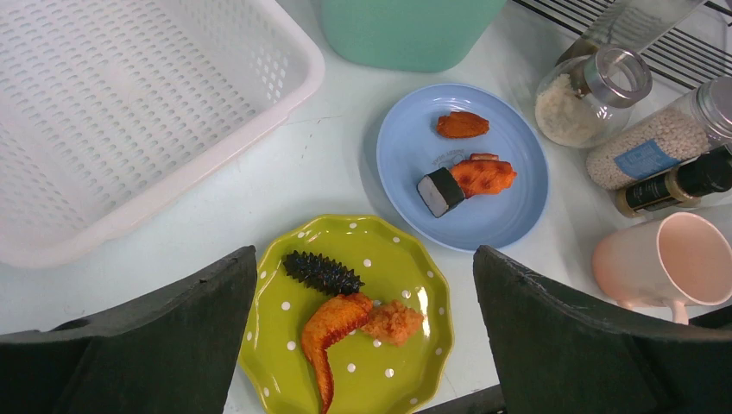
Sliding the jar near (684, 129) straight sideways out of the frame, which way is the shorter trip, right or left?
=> right
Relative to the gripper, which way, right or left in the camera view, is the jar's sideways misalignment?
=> right
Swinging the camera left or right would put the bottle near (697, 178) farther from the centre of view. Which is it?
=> left
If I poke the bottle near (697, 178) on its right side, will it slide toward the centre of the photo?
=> yes
